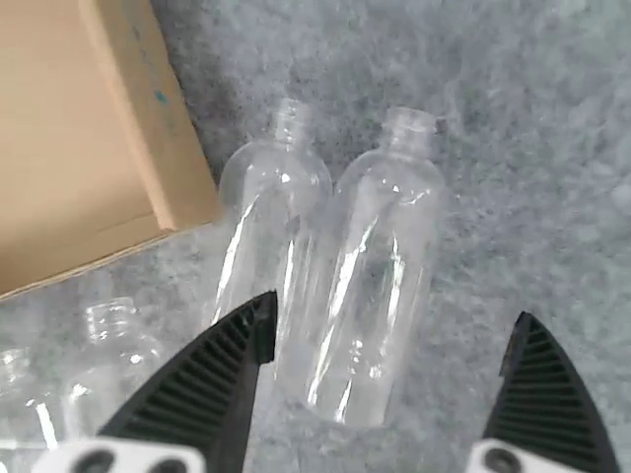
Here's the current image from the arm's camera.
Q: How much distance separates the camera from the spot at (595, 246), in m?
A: about 0.177 m
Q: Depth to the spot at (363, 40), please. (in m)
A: about 0.186 m
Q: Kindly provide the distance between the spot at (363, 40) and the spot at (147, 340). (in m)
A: about 0.160 m
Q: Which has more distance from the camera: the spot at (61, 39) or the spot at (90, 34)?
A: the spot at (61, 39)
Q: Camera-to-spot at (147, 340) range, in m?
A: about 0.199 m
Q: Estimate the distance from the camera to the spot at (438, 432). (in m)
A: about 0.190 m
